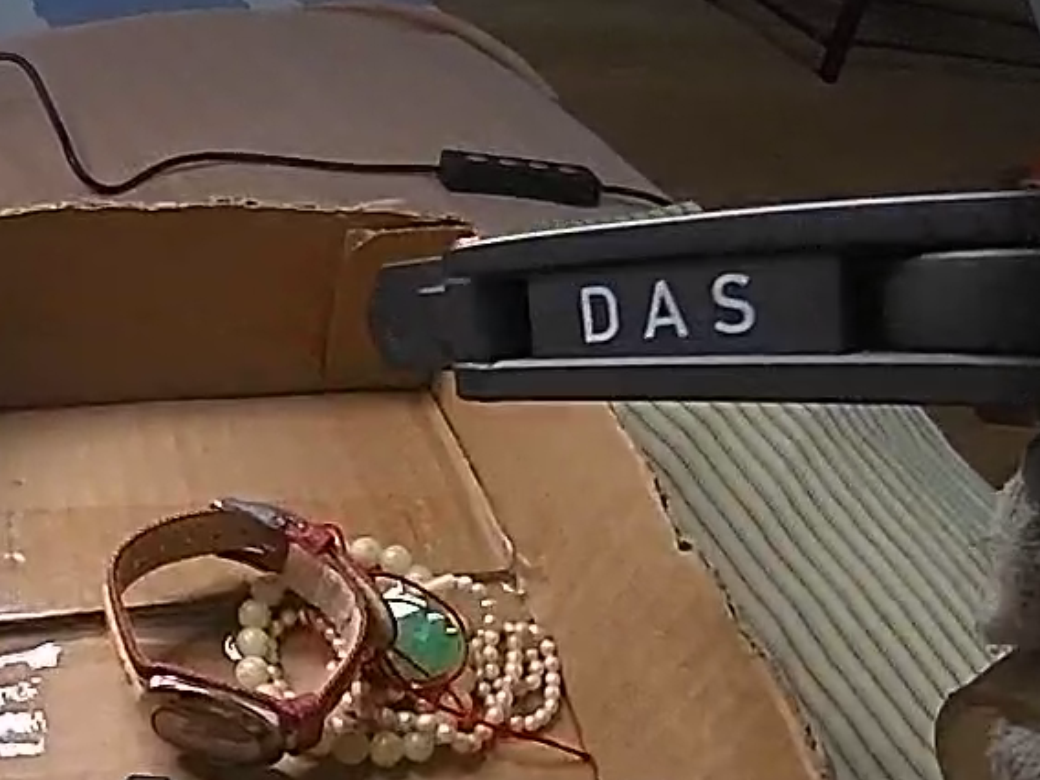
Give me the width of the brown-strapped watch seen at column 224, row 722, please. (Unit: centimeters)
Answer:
5.8
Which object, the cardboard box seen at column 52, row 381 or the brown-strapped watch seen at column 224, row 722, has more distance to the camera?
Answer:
cardboard box
